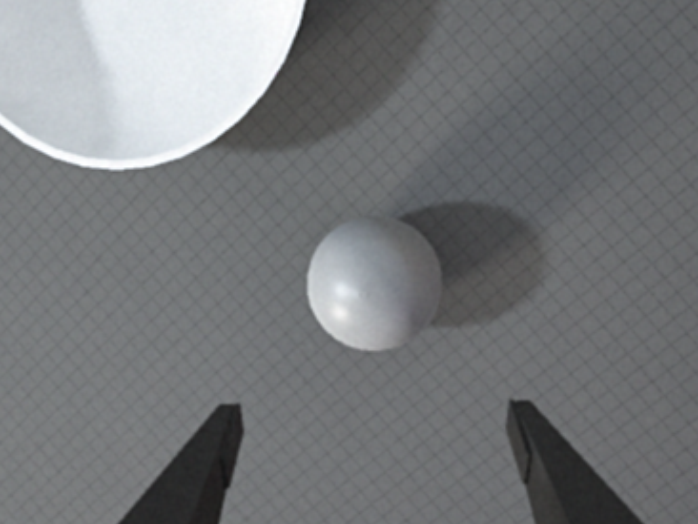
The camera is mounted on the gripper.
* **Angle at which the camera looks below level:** 76°
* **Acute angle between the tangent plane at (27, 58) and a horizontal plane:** 47°
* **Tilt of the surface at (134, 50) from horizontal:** 1°
